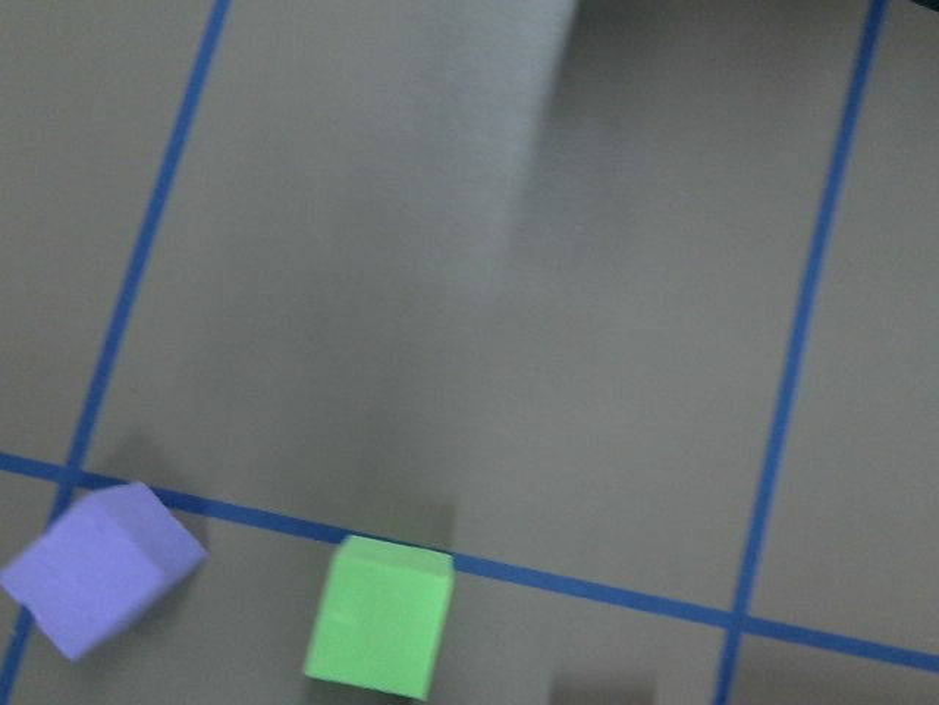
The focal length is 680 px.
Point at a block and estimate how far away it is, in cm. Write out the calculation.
Position in the image: (115, 551)
Opposite edges: (59, 518), (143, 613)
Size in the image = √((143 − 59)² + (613 − 518)²) = 127 px
Actual size ≈ 6.2 cm
Distance = focal length × actual size / size in the image = 680 × 6.2 / 127 = 33.2 cm
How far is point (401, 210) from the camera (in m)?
0.412
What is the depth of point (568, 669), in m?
0.393
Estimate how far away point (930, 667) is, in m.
0.400
